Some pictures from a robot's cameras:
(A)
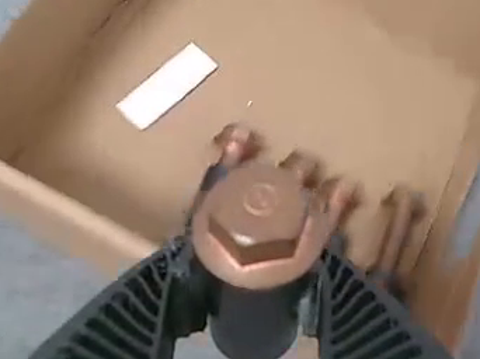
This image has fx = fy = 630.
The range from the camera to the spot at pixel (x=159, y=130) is 30 cm.
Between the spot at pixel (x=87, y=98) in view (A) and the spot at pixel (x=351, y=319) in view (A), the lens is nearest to the spot at pixel (x=351, y=319) in view (A).
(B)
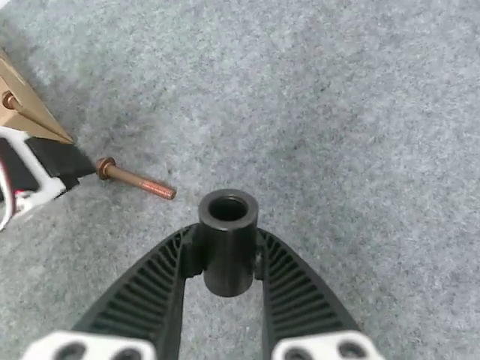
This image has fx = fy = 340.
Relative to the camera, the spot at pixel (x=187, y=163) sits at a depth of 29 cm.
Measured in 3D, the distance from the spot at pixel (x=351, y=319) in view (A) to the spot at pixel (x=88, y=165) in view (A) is 20 cm.
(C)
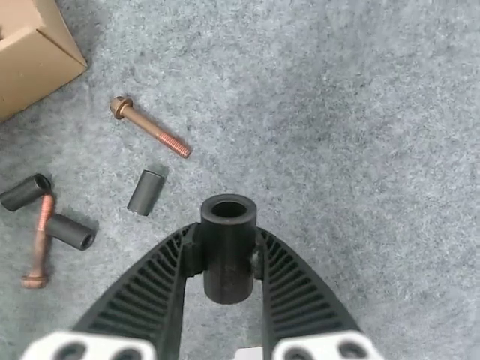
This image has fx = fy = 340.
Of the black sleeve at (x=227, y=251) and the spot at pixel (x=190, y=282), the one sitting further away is the spot at pixel (x=190, y=282).
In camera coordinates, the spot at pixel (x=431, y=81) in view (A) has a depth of 33 cm.
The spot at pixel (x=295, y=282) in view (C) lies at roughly 10 cm from the camera.
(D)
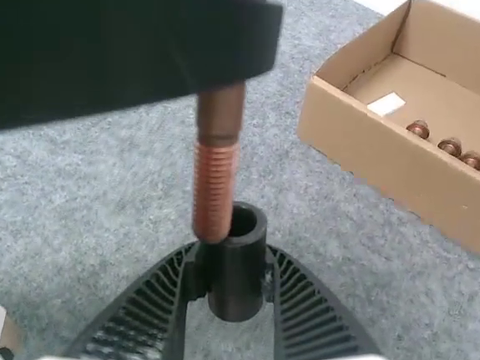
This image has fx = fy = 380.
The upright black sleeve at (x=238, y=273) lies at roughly 11 cm from the camera.
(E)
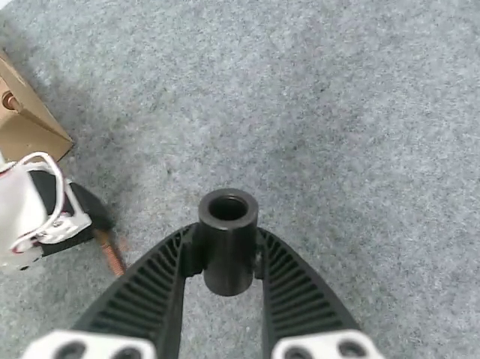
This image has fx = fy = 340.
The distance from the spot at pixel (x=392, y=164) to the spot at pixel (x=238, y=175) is 12 cm.
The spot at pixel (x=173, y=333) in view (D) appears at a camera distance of 9 cm.
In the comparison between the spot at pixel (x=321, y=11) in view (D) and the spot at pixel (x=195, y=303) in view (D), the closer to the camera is the spot at pixel (x=195, y=303) in view (D).
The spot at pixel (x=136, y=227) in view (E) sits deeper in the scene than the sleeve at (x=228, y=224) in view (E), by 17 cm.
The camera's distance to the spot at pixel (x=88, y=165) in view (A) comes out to 29 cm.
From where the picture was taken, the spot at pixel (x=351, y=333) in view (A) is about 10 cm away.
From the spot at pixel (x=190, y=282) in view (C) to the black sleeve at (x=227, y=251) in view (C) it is 16 cm.
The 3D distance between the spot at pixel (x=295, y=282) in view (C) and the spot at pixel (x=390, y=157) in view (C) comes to 20 cm.
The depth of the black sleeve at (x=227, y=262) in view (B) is 12 cm.
